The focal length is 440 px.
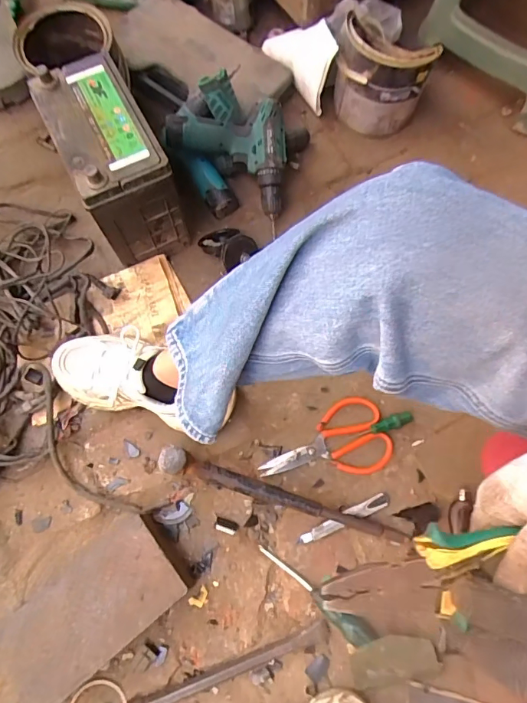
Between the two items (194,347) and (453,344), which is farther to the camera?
(194,347)

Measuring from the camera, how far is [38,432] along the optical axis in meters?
0.65

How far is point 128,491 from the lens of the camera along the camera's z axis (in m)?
0.63

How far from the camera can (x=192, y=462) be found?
594 millimetres

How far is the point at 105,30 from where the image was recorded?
0.64 meters

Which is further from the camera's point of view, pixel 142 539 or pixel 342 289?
pixel 142 539

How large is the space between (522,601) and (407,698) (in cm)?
42.5

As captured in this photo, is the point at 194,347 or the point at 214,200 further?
the point at 214,200

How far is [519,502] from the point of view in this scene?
11.25 inches

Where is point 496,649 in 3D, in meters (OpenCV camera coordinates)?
(0.144, 0.183, 0.272)

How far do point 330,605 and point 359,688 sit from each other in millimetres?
420

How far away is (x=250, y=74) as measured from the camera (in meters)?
0.72

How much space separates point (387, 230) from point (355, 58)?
565 mm

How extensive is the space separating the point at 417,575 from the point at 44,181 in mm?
789

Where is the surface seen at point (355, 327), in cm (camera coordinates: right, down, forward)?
(6.5, -1.7, 30.9)

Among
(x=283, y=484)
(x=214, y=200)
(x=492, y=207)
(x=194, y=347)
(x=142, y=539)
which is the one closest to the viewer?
(x=492, y=207)

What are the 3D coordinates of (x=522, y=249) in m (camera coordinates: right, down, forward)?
(0.165, -0.065, 0.283)

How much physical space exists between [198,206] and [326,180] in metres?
0.23

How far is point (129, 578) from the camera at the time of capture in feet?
1.81

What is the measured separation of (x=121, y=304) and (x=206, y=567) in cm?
40.6

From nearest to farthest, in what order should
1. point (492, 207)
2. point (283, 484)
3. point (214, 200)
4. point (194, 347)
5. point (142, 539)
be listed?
point (492, 207) < point (194, 347) < point (142, 539) < point (283, 484) < point (214, 200)

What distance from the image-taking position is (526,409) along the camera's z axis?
33.6 centimetres

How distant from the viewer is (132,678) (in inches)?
22.26
